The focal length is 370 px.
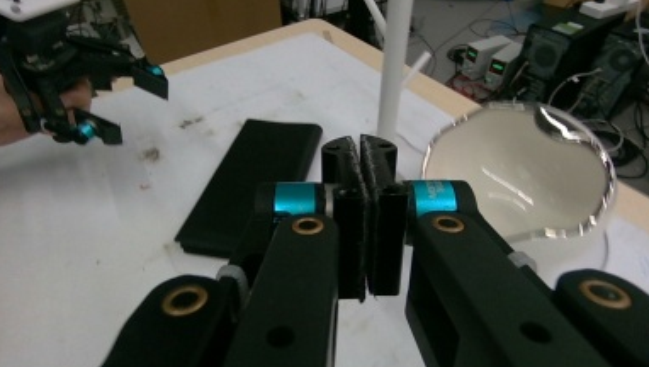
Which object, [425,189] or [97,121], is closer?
[425,189]

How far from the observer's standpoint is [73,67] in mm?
346

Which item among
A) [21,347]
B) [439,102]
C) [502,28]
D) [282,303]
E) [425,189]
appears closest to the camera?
[282,303]

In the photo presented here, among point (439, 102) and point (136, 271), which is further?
point (439, 102)

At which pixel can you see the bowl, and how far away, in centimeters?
(519, 177), 31.9 centimeters

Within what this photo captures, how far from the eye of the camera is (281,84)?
0.54 m

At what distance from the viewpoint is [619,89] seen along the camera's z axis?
4.522 feet

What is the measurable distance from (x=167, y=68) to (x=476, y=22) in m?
2.18

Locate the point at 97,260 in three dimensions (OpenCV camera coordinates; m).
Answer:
(-0.206, 0.070, 0.334)

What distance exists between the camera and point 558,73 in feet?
4.51

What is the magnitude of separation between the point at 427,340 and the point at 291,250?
1.40 inches

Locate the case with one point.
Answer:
(250,184)

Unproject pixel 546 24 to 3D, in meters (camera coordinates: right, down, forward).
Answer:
(0.811, -0.581, 1.345)

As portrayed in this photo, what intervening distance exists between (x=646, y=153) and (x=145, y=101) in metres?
1.64

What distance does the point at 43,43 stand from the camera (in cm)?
32.5

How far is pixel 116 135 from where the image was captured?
32.2cm

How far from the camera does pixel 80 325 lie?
0.951 feet

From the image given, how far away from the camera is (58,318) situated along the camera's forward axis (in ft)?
0.97

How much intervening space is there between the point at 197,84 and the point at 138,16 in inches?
57.56
